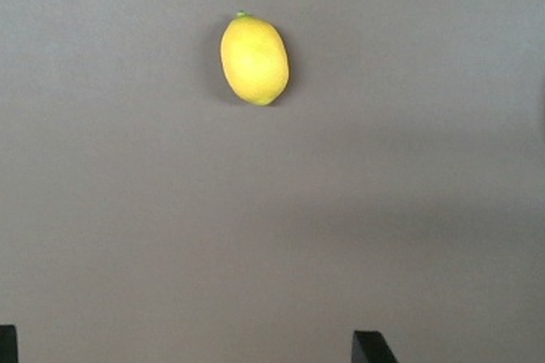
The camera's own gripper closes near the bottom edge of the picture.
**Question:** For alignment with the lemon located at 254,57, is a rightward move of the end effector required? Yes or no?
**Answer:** yes

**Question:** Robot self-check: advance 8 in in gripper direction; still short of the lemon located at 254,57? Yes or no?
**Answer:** yes

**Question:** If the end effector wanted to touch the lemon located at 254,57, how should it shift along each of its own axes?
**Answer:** 1.6 in to the right, 4.3 in up, 14.9 in forward

